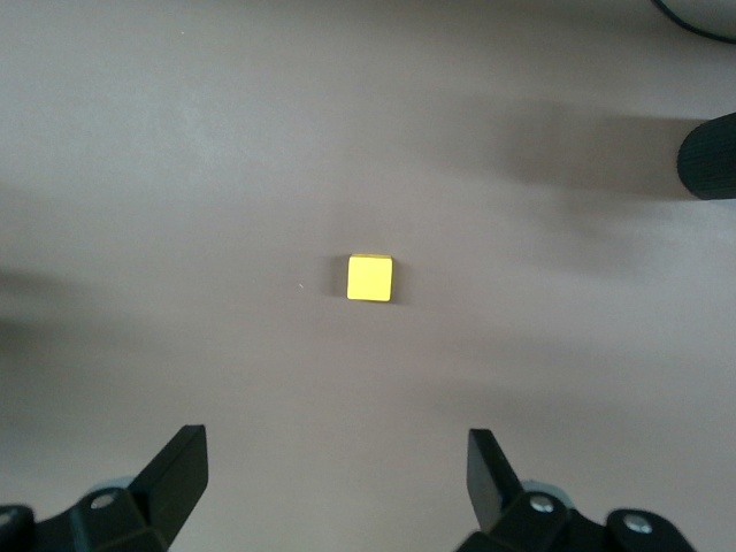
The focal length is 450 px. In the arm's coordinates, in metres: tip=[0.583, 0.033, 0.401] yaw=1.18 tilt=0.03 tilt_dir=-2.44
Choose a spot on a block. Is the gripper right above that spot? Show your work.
Block: at (369, 280)
Going straight down, the gripper lands at: (368, 298)
Offset right in the picture ≈ 0.002 m
Offset up in the picture ≈ 0.021 m
Picture right, in the arm's axes = (cos(yaw), sin(yaw)) = (cos(1.18), sin(1.18)) = (0.381, 0.925)
Picture up, in the arm's axes = (-sin(yaw), cos(yaw)) = (-0.925, 0.381)
Move = offset right × picture right + offset up × picture up = 0.002 × (0.381, 0.925) + 0.021 × (-0.925, 0.381) = (-0.019, 0.010) m
New position = tip + move = (0.583, 0.033) + (-0.019, 0.010) = (0.564, 0.043) m
Distance to move = √((-0.019)² + 0.010²) = 0.021 m
Lined up (within 0.02 m)? 0.021 ≥ 0.02, so no
